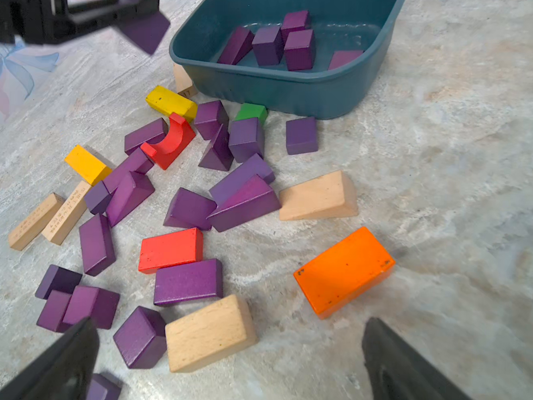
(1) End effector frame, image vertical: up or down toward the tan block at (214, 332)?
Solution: down
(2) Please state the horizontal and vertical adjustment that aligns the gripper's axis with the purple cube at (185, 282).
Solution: 2.0 in to the left; 4.3 in down
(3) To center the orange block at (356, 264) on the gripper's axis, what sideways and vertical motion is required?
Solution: 3.5 in to the right; 2.2 in down
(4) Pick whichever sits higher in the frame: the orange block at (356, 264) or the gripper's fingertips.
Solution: the orange block at (356, 264)
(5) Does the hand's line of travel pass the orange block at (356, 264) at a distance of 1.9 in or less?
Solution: no
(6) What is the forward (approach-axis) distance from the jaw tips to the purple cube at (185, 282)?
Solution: approximately 4.9 in
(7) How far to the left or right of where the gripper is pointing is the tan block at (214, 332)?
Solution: 0.7 in to the left
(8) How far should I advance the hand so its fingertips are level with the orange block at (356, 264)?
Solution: approximately 3.6 in
